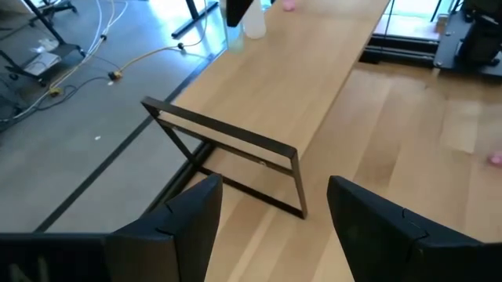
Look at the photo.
Q1. Align with the bottle at pixel [253, 19]: left or right?
A1. left

Q2. Find the depth of the bottle at pixel [253, 19]. [inches]
A2. 15.5

